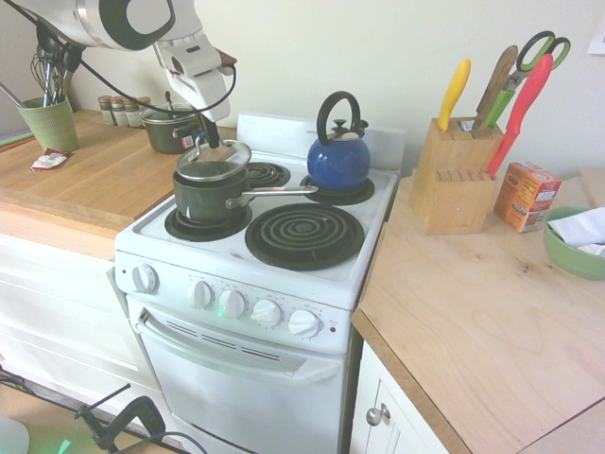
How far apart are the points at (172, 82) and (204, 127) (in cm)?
11.0
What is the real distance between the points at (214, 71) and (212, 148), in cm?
18.1
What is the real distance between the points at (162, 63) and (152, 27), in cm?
10.5
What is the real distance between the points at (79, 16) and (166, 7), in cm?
11.1
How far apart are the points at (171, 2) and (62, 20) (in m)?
0.15
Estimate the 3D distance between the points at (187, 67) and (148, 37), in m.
0.07
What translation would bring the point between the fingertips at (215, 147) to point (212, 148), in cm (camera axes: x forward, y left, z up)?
-1.2, 0.3, -0.4
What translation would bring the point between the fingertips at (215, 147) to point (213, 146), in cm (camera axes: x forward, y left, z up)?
-1.4, 0.1, -0.1
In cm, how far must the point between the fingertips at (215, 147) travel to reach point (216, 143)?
1.6
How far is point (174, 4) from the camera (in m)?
0.52
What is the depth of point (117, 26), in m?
0.47
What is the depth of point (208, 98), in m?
0.58
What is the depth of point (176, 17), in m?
0.53
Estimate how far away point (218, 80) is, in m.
0.58
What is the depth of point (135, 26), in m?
0.48
